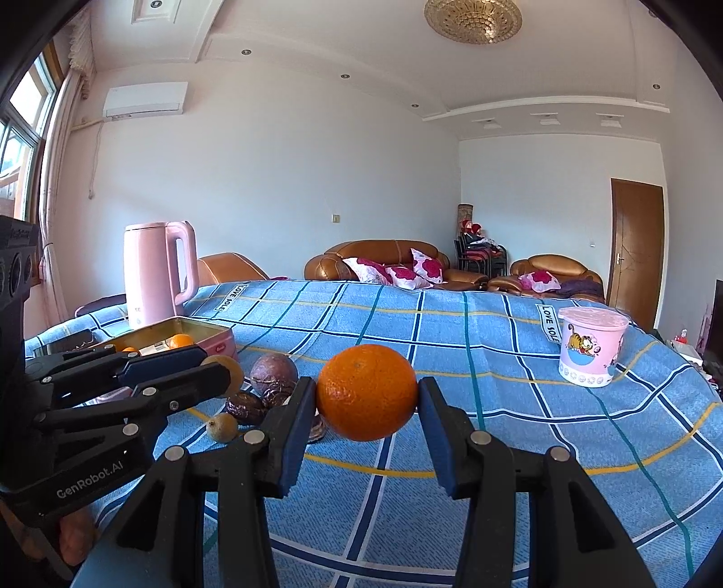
What's the camera depth reading for the pink lidded cup? Use inches.

9.5

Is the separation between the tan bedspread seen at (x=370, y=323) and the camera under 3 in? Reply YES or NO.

tan bedspread not found

Locate a small yellowish fruit and estimate the distance from the camera (inches).

(x=222, y=426), 7.3 in

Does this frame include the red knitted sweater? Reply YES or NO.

NO

